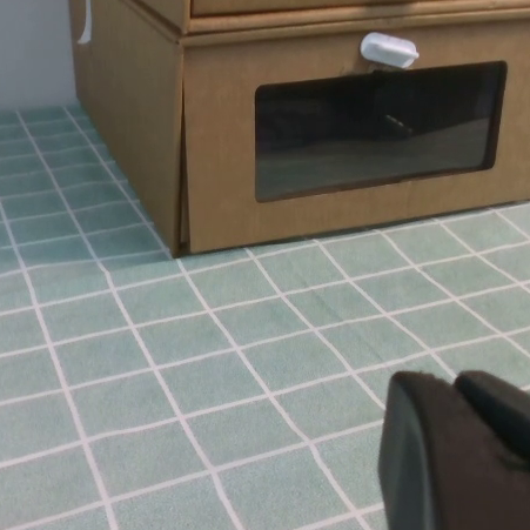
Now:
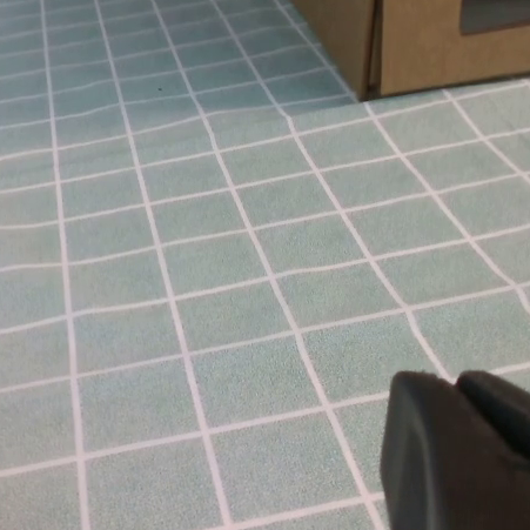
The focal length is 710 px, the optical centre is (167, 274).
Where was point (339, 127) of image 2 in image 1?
[154, 282]
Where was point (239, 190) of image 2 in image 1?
[56, 347]
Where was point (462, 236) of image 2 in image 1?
[263, 392]
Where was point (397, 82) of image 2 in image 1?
[205, 242]
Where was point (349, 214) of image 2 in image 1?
[162, 371]
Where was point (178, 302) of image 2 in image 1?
out of view
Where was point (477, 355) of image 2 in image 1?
[276, 516]
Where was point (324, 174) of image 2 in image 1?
[140, 330]
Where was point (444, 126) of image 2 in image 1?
[247, 282]
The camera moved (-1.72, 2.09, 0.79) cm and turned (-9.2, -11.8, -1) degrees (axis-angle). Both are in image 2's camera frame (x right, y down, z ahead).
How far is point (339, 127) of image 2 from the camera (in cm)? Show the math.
Same point in image 1: (154, 282)
Lens distortion: small
Corrected for the turn = (154, 282) rotated by (9.2, 11.8, 1) degrees = (304, 167)
Parallax in y = 167 − 127 = 40 px
Pixels from centre = 167 − 274 = -107 px
Depth = (focal length × move down − pixels from centre × move ahead) / parallax = (710 × 2.09 − (-107) × 0.79) / 40 = (1483.9 − (-84.53)) / 40 = 1568.43 / 40 = 39.2 cm
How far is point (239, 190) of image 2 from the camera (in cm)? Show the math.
Same point in image 1: (56, 347)
Lens distortion: small
Corrected for the turn = (56, 347) rotated by (9.2, 11.8, 1) degrees = (203, 231)
Parallax in y = 231 − 190 = 41 px
Pixels from centre = 231 − 274 = -43 px
Depth = (focal length × move down − pixels from centre × move ahead) / parallax = (710 × 2.09 − (-43) × 0.79) / 41 = (1483.9 − (-33.97)) / 41 = 1517.87 / 41 = 37.0 cm
